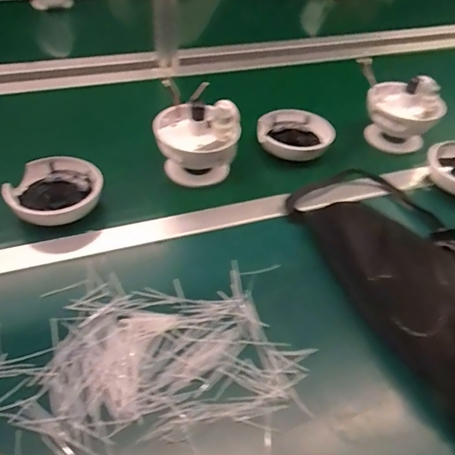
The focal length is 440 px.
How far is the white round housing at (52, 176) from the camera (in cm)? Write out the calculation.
Edge pixels: (0, 191), (102, 191)
Actual size: about 13.5 cm
Size in the image = 102 - 0 = 102 px
Depth = focal length * actual size / size in the image = 440 * 13.5 / 102 = 58.2 cm
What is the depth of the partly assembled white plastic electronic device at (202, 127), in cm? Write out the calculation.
Edge pixels: (202, 82), (202, 187)
Actual size: about 15.6 cm
Size in the image = 187 - 82 = 105 px
Depth = focal length * actual size / size in the image = 440 * 15.6 / 105 = 65.4 cm
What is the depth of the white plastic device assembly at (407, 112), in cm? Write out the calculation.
Edge pixels: (371, 58), (372, 146)
Actual size: about 15.1 cm
Size in the image = sqrt((372 - 371)^2 + (146 - 58)^2) = 88 px
Depth = focal length * actual size / size in the image = 440 * 15.1 / 88 = 75.5 cm
